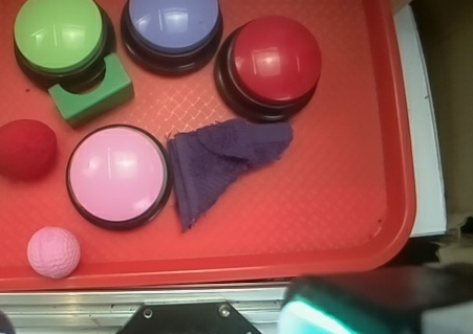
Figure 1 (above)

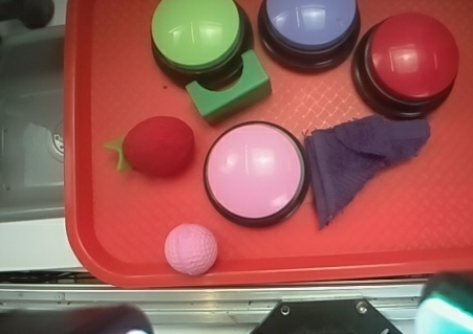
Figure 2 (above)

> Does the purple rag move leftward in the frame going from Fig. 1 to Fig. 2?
No
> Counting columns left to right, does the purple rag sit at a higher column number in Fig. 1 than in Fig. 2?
No
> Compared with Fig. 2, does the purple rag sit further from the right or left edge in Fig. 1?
Right
